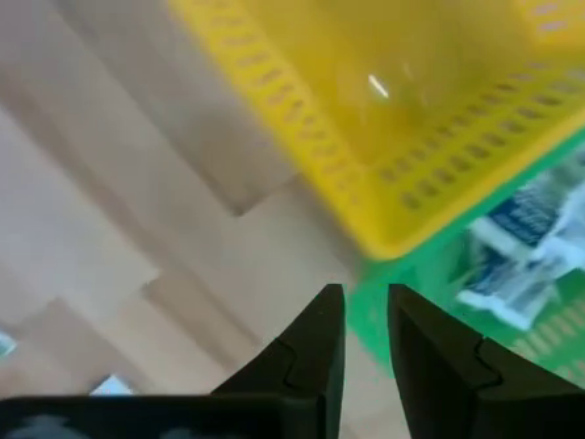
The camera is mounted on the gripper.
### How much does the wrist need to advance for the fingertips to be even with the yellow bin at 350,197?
0.043 m

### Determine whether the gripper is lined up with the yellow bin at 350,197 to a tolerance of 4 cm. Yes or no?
yes

